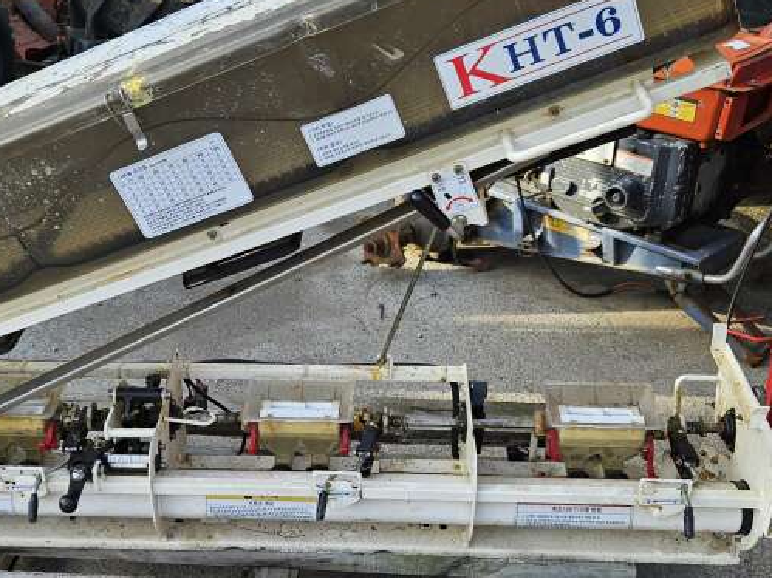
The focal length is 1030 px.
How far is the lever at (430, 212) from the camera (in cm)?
169.7
